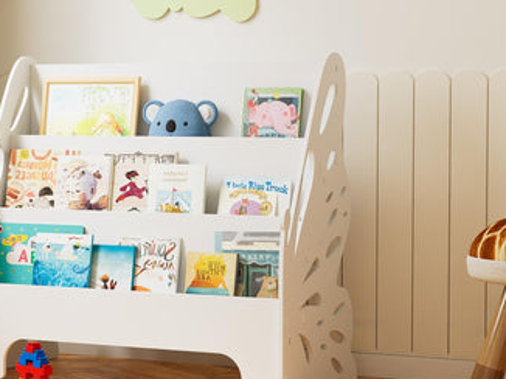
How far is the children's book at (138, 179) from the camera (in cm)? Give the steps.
Opposite edges: (113, 160), (178, 160)
Real size ≈ 17.8 cm
Size in pixels = 178 - 113 = 65 px
Focal length ≈ 1210 px
Depth = focal length * real size / size in pixels = 1210 * 17.8 / 65 = 331.4 cm
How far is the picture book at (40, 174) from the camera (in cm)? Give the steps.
Opposite edges: (9, 153), (77, 153)
Real size ≈ 19.4 cm
Size in pixels = 77 - 9 = 68 px
Depth = focal length * real size / size in pixels = 1210 * 19.4 / 68 = 345.2 cm
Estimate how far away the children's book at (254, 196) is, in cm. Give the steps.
Opposite edges: (219, 195), (290, 198)
Real size ≈ 18.6 cm
Size in pixels = sqrt((290 - 219)^2 + (198 - 195)^2) = 71 px
Depth = focal length * real size / size in pixels = 1210 * 18.6 / 71 = 317.0 cm
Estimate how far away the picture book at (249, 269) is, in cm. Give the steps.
Opposite edges: (247, 232), (247, 297)
Real size ≈ 16.6 cm
Size in pixels = 297 - 232 = 65 px
Depth = focal length * real size / size in pixels = 1210 * 16.6 / 65 = 309.0 cm
